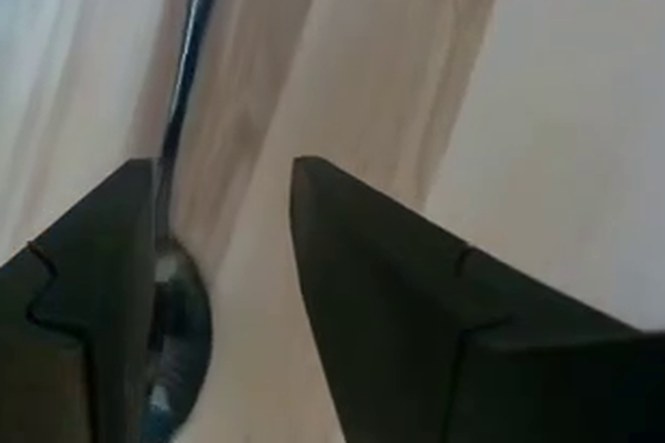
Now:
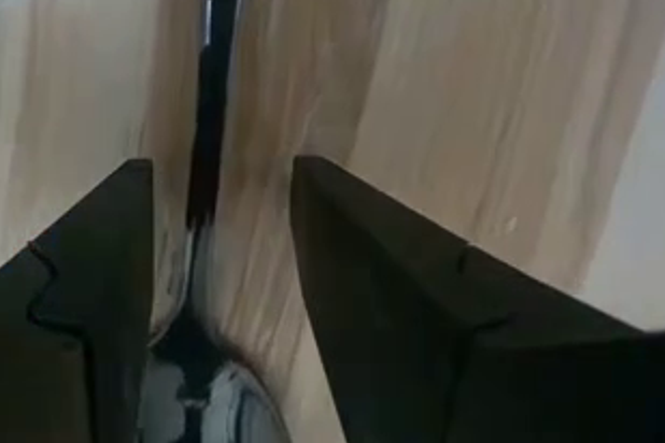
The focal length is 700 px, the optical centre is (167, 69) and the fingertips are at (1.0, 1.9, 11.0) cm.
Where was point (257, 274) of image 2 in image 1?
[202, 199]
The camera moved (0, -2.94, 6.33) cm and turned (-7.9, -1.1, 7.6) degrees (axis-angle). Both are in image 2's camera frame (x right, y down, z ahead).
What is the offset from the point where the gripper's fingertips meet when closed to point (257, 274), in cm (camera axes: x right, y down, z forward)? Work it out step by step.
In image 1: (202, 199)
Lens distortion: small
Without the rotation = (202, 199) rotated by (7.9, 1.1, -7.6) degrees = (225, 95)
Disparity in y = 95 − 274 = -179 px
Pixels from centre = 95 − 69 = 26 px
Depth = (focal length × move down − pixels from centre × move ahead) / disparity = (700 × (-2.94) − 26 × 6.33) / (-179) = (-2058 − 164.58) / (-179) = -2222.58 / (-179) = 12.4 cm
Right of the camera = (x − centre x) × depth / focal length = (257 − 167) × 12.4 / 700 = 1.6 cm
Down from the camera = (y − centre y) × depth / focal length = (274 − 69) × 12.4 / 700 = 3.6 cm
From the fingertips = (right, down, depth) − fingertips = (1.6, 3.6, 12.4) − (1.0, 1.9, 11.0) = (0.6, 1.7, 1.4) cm
Between the fingers? no
